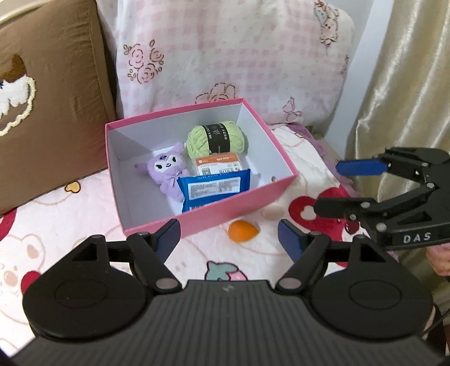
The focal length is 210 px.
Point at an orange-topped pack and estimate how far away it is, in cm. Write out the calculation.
Location: (218, 166)
Edges: (195, 166), (240, 160)
Apparent size = √((240 - 195)² + (166 - 160)²) = 45 px
Physical size ≈ 8.6 cm
Depth = focal length × physical size / apparent size = 210 × 8.6 / 45 = 40.1 cm
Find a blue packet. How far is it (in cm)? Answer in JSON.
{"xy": [214, 189], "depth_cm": 35.1}
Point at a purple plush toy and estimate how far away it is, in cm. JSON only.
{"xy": [166, 172], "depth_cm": 37.4}
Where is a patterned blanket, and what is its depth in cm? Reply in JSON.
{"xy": [70, 225], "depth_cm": 30.7}
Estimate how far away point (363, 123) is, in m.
0.590
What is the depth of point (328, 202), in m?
0.160
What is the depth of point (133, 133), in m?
0.367
